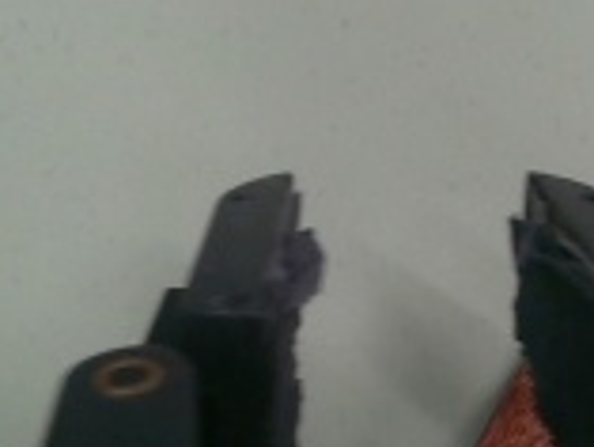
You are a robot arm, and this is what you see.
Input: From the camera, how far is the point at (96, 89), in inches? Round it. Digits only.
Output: 6
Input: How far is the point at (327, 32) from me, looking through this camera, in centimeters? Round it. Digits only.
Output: 15
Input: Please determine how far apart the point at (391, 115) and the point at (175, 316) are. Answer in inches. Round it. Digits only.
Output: 3
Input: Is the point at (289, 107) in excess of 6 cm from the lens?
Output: yes
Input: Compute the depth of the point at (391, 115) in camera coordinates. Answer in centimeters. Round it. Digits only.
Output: 14
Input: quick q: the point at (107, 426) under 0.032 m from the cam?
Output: no
